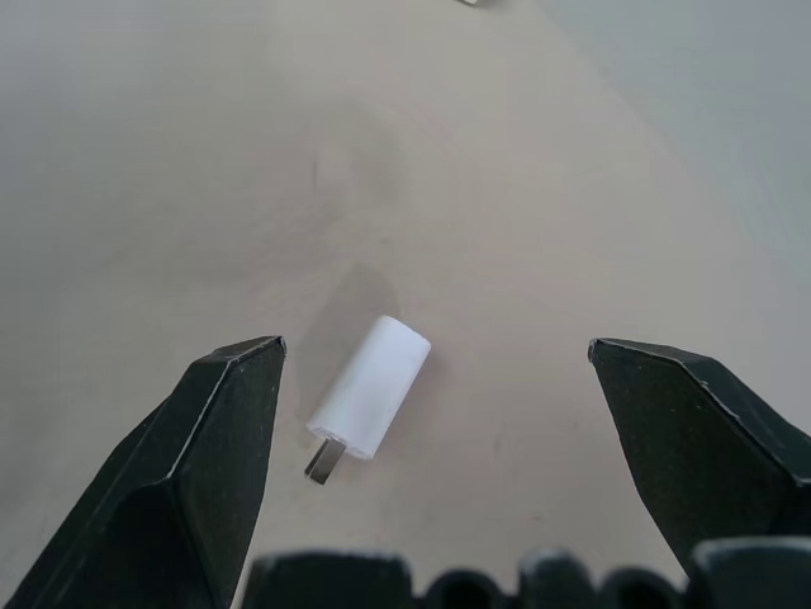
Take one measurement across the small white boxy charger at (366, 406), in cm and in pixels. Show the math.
True size ≈ 2.3 cm
Opposite edges: (333, 385), (391, 423)
Size in the image = √((391 - 333)² + (423 - 385)²) = 69 px
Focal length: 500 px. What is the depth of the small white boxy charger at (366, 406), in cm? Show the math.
Depth = focal length · true size / size in the image = 500 · 2.3 / 69 = 16.7 cm
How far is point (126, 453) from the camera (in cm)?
6.2
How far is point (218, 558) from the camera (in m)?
0.068
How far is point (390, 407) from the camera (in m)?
0.169
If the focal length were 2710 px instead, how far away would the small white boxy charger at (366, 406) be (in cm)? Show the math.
Depth = focal length · true size / size in the image = 2710 · 2.3 / 69 = 90.3 cm
